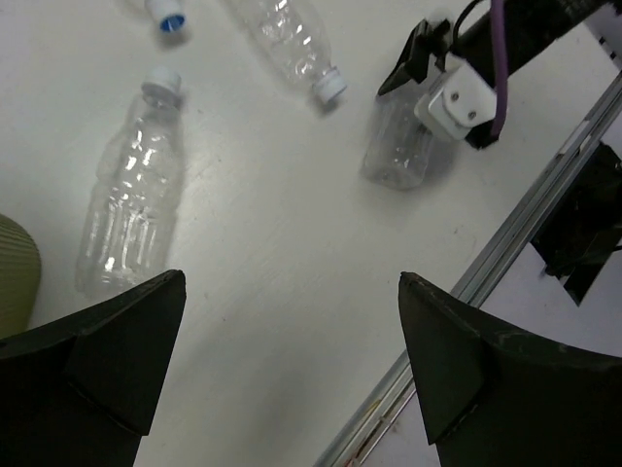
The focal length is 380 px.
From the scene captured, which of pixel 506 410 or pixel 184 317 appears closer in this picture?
pixel 506 410

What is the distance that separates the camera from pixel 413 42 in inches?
13.86

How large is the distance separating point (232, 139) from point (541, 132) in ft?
1.369

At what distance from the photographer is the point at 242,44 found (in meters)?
0.408

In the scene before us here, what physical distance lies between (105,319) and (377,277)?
1.186 feet

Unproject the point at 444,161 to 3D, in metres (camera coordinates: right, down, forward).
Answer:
(0.173, -0.093, 0.466)

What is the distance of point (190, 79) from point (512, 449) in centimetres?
40.8

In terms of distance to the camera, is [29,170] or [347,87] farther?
[347,87]

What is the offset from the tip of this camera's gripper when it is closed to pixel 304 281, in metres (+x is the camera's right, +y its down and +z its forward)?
(0.006, 0.030, 0.255)

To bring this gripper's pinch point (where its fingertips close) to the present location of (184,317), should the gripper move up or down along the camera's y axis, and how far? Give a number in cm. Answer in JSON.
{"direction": "down", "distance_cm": 6.1}

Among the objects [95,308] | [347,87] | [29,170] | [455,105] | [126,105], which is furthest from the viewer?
[347,87]

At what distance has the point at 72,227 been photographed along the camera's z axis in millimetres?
349

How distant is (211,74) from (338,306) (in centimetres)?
28.0

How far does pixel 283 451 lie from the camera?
385 mm

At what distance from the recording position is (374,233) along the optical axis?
0.432 m

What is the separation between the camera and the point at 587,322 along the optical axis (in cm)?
51.0

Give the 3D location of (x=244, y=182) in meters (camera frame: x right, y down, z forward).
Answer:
(-0.061, -0.057, 0.396)

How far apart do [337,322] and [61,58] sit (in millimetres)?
376

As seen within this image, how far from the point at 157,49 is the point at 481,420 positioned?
42.3 centimetres

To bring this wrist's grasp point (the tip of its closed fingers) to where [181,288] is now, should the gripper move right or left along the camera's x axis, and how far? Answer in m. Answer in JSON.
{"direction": "left", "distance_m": 0.042}

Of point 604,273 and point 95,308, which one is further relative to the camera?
point 604,273

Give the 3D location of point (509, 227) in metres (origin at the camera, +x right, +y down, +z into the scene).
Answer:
(0.264, -0.013, 0.486)

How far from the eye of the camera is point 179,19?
357 millimetres

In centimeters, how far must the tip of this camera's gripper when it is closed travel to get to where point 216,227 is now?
25.1

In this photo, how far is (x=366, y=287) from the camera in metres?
0.424

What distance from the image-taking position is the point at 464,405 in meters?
0.087

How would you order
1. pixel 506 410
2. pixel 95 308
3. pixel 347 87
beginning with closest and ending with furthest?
pixel 506 410, pixel 95 308, pixel 347 87
